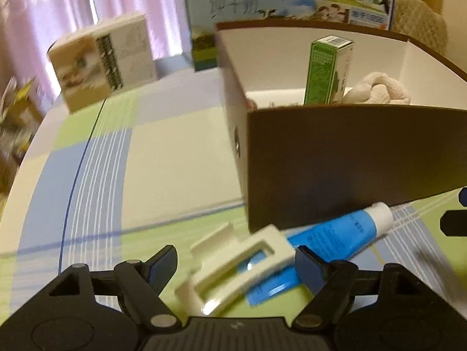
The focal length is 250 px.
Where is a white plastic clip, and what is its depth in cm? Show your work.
Pixel: (220, 250)
Opposite edges: (210, 234), (247, 290)
Span in the image = sqrt((247 - 210)^2 + (290 - 234)^2) = 67 px
True span ≈ 4.4 cm
Depth = focal length * true span / span in the image = 250 * 4.4 / 67 = 16.4 cm
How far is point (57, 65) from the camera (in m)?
0.296
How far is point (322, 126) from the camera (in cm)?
13.2
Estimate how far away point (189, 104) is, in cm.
35.5
